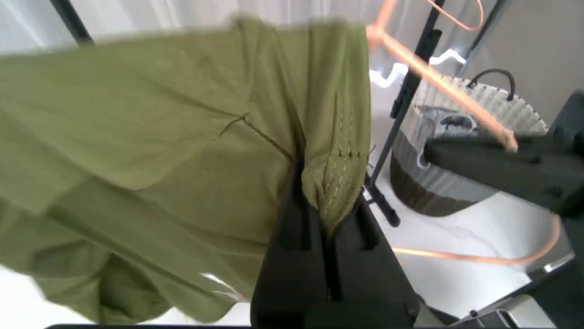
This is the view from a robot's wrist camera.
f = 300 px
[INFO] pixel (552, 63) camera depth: 1.3 metres
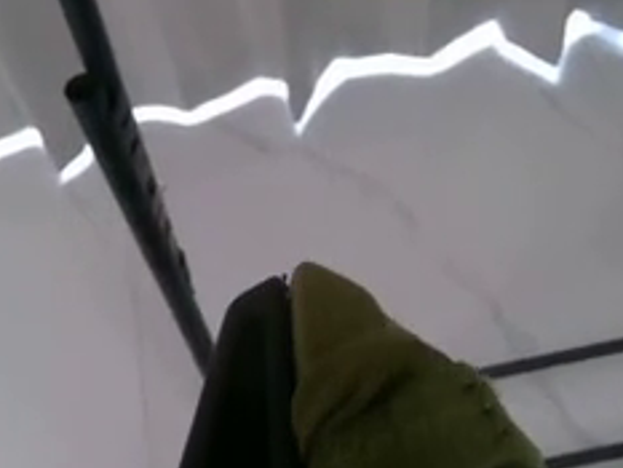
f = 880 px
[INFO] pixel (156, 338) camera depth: 1.3 metres
